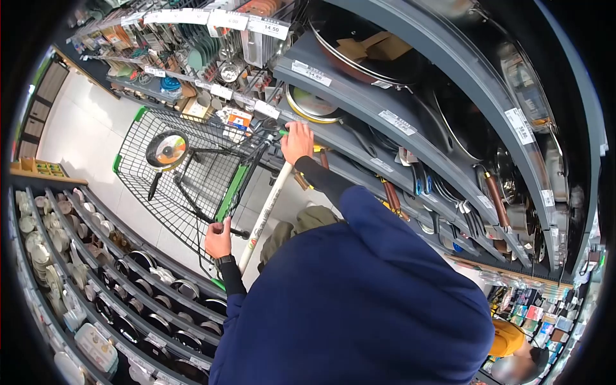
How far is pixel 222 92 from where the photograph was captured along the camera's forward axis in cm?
63.3

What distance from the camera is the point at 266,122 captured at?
3.771 ft

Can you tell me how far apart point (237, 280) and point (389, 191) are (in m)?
0.77

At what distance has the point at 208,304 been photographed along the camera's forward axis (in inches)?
47.90

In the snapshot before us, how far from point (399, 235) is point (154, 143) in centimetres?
131.6

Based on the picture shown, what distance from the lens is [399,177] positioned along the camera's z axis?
0.77m

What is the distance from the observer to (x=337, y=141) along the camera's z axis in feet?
2.32

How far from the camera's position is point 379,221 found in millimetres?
303

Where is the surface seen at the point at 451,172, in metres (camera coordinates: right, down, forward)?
(0.425, -0.086, 0.493)

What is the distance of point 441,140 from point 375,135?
0.37 m

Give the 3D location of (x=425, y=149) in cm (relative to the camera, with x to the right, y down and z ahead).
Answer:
(31.5, -14.2, 47.4)

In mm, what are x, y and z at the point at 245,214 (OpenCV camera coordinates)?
(-532, 110, 1497)

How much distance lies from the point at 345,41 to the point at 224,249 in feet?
2.21

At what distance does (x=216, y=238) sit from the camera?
52.9 cm

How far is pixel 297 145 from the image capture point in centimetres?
53.4

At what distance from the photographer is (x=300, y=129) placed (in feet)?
1.79

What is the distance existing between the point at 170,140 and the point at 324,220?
1.01 m
